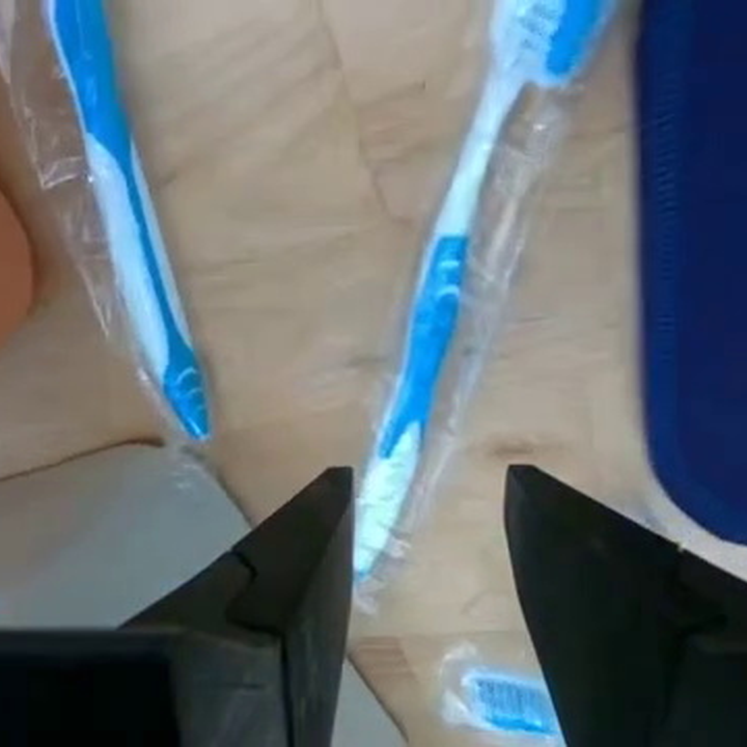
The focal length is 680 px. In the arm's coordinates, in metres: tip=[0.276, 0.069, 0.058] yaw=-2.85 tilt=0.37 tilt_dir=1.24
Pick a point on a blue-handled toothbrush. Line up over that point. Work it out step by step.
Blue-handled toothbrush: pixel (426, 343)
Where the gripper would land: (465, 304)
Gap right in the picture ≈ -0.009 m
Gap up in the picture ≈ -0.011 m
Picture right, in the arm's axes = (cos(yaw), sin(yaw)) = (cos(-2.85), sin(-2.85)) = (-0.958, -0.287)
Picture up, in the arm's axes = (-sin(yaw), cos(yaw)) = (0.287, -0.958)
Move = gap right × picture right + gap up × picture up = -0.009 × (-0.958, -0.287) + (-0.011) × (0.287, -0.958) = (0.005, 0.013) m
Goal = tip + move = (0.276, 0.069) + (0.005, 0.013) = (0.281, 0.082) m
Distance to move = √(0.005² + 0.013²) = 0.014 m
Lined up to begin with (within 0.02 m)? 0.014 < 0.02, so yes
